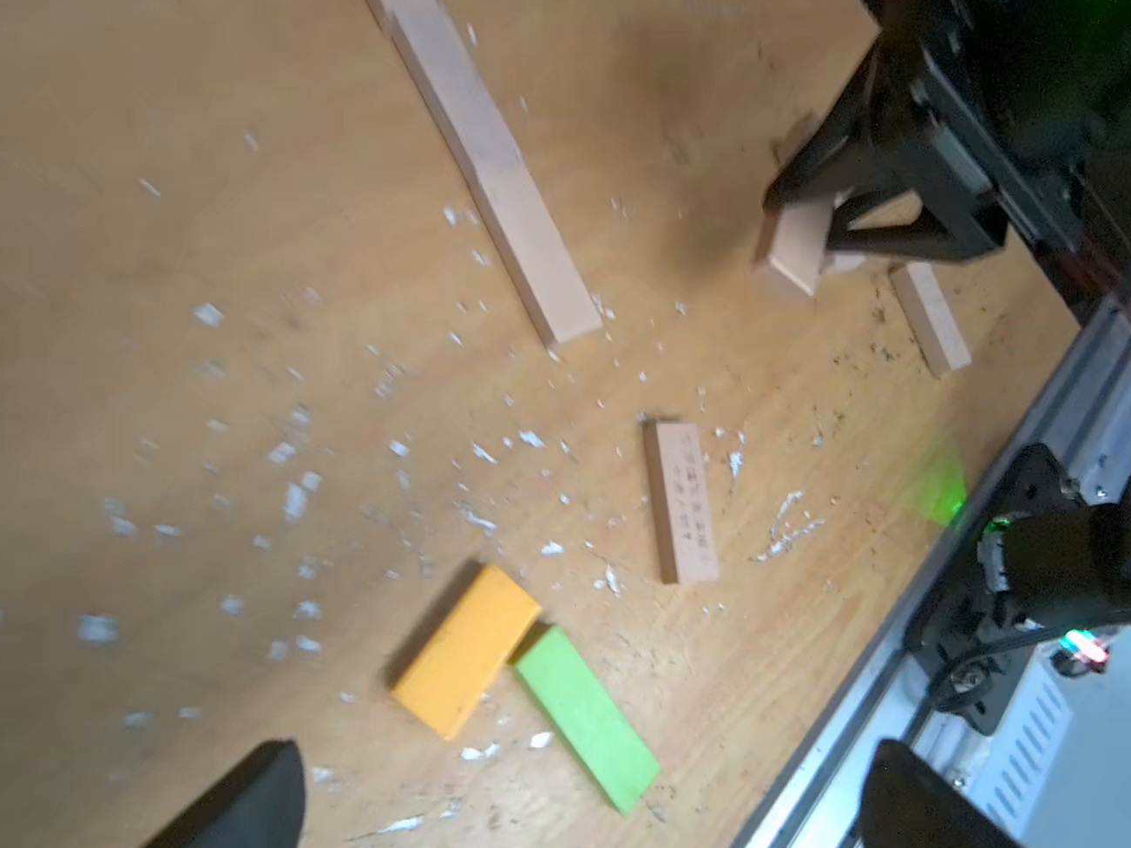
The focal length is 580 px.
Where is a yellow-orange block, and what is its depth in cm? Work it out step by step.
Position in the image: (464, 648)
Opposite edges: (437, 627), (500, 675)
Apparent size = sqrt((500 - 437)^2 + (675 - 627)^2) = 79 px
Real size: about 3.1 cm
Depth = focal length * real size / apparent size = 580 * 3.1 / 79 = 22.8 cm
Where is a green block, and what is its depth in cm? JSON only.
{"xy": [587, 716], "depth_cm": 24.8}
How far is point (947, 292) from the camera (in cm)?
43.7
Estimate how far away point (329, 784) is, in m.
0.218
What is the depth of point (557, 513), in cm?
27.8
